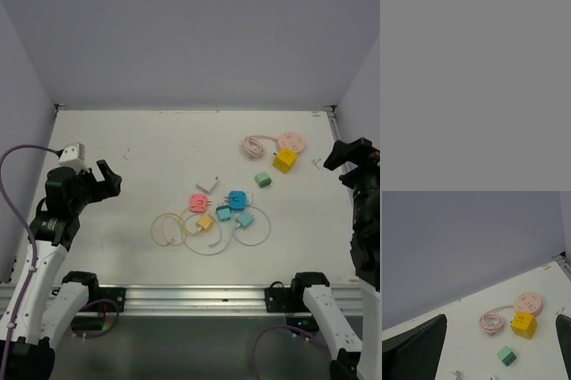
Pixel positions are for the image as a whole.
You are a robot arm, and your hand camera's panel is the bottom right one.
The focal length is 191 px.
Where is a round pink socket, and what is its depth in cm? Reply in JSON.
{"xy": [529, 303], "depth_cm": 66.5}
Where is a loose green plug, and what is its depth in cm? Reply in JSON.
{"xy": [507, 355], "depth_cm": 56.4}
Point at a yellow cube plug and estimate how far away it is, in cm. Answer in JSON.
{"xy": [523, 326], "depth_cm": 57.7}
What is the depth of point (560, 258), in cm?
81.6
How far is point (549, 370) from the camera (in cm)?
52.6
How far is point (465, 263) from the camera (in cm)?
76.5
